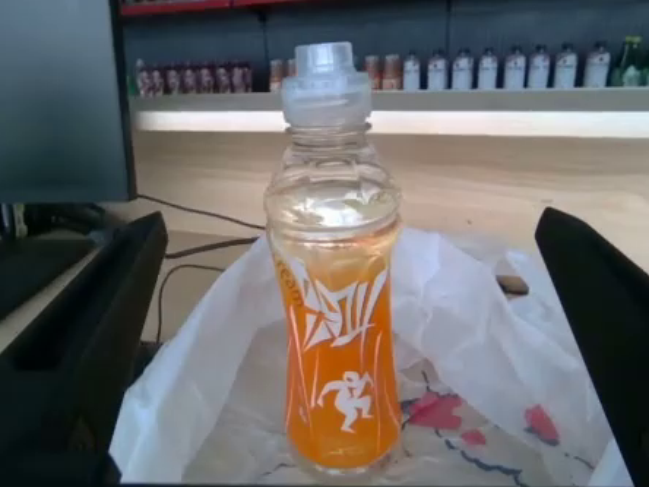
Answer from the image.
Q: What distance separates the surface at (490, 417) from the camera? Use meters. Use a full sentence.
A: From the look of it, the surface at (490, 417) is 0.32 meters from the camera.
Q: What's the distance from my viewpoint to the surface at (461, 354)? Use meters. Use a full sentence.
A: Relative to the camera, the surface at (461, 354) sits at a depth of 0.34 meters.
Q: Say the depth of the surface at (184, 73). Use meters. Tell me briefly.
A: The depth of the surface at (184, 73) is 1.90 meters.
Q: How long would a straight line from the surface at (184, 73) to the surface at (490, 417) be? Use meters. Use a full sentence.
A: The vector from the surface at (184, 73) to the surface at (490, 417) has a length of 1.90 meters.
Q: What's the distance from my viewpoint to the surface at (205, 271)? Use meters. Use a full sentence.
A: The estimated depth of the surface at (205, 271) from the camera is 0.54 meters.
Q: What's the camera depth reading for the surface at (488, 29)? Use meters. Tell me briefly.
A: The camera depth at the surface at (488, 29) is 1.81 meters.
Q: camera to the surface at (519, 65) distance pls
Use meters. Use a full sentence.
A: The camera sees the surface at (519, 65) at a depth of 1.73 meters.
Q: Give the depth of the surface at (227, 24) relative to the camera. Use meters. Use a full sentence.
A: The distance from the camera to the surface at (227, 24) is 1.96 meters.
